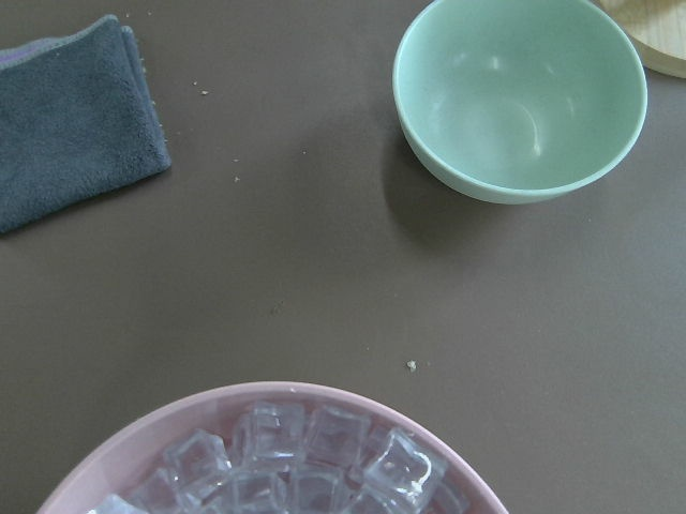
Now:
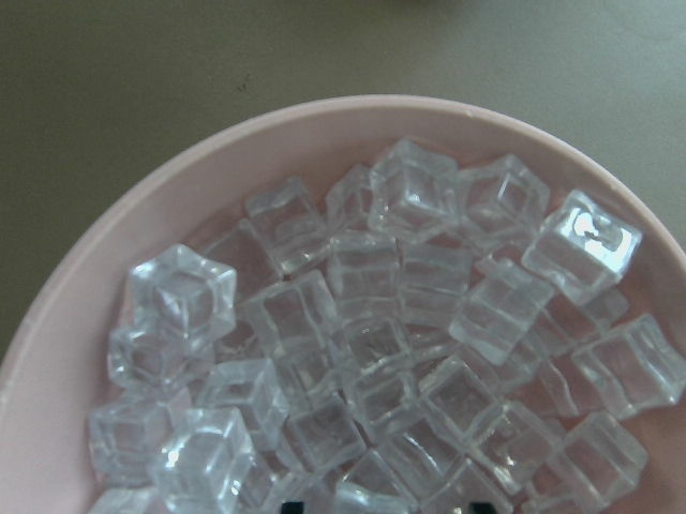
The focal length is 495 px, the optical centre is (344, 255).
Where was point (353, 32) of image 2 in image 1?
[372, 275]
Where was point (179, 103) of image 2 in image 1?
[227, 318]
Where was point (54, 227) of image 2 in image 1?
[119, 400]
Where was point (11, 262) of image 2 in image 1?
[86, 421]
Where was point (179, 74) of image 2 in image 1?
[232, 295]
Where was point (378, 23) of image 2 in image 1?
[395, 268]
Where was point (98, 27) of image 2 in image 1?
[184, 254]
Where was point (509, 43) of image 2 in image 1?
[511, 296]
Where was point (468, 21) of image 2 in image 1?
[476, 274]
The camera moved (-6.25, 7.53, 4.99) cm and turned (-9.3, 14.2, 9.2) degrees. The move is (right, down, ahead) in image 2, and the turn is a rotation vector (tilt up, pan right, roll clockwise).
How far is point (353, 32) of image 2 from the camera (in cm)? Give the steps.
Match in image 1: (372, 275)
Lens distortion: small
Corrected for the turn = (372, 275) rotated by (9.3, -14.2, -9.2) degrees = (244, 199)
Shift in y = 199 - 32 = 167 px
Pixels from centre = 199 - 255 = -56 px
Depth = (focal length * move down - pixels from centre * move ahead) / shift = (495 * 7.53 - (-56) * 4.99) / 167 = (3727.35 - (-279.44)) / 167 = 4006.79 / 167 = 24.0 cm
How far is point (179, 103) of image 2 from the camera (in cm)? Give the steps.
Match in image 1: (227, 318)
Lens distortion: small
Corrected for the turn = (227, 318) rotated by (9.3, -14.2, -9.2) degrees = (95, 269)
Shift in y = 269 - 103 = 166 px
Pixels from centre = 269 - 255 = 14 px
Depth = (focal length * move down - pixels from centre * move ahead) / shift = (495 * 7.53 - 14 * 4.99) / 166 = (3727.35 - 69.86) / 166 = 3657.49 / 166 = 22.0 cm
